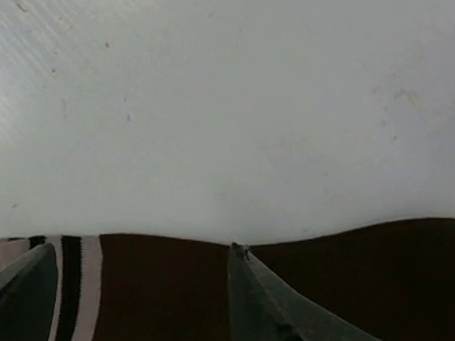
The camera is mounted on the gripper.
remaining stroke from the fingertips to the brown sock ... 65 mm.
Euclidean distance to the striped cuff from fingertips ... 148 mm.
the brown sock left/right of gripper ... Right.
